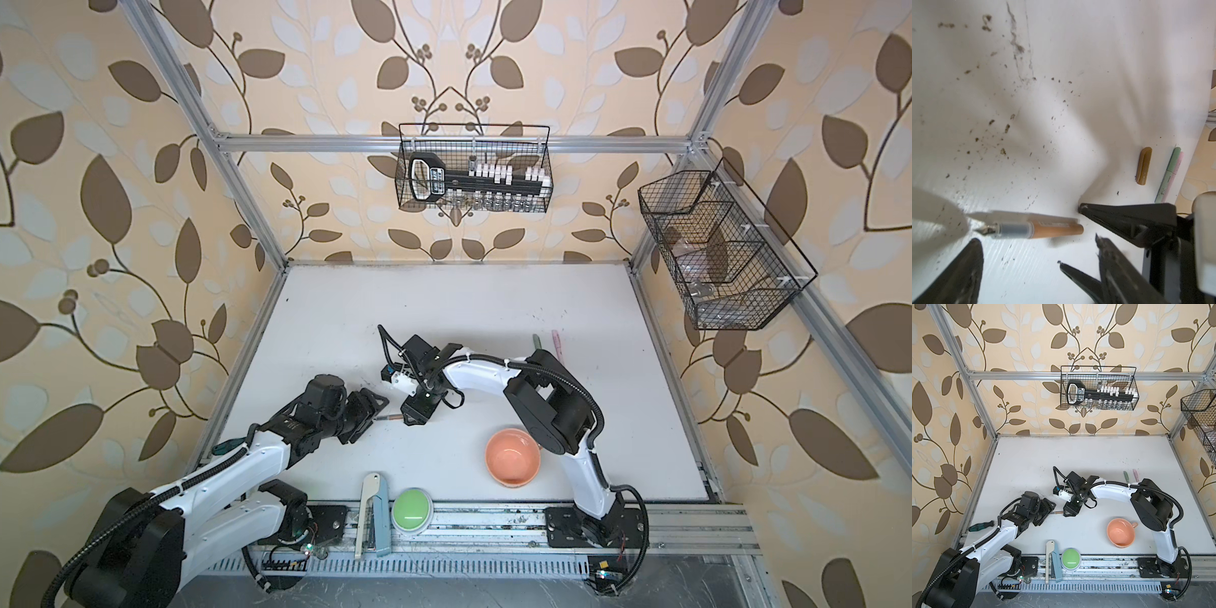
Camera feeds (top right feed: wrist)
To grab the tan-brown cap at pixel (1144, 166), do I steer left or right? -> right
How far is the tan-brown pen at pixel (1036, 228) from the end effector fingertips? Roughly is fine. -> 37 mm
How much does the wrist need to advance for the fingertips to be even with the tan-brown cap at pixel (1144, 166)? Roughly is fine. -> 165 mm
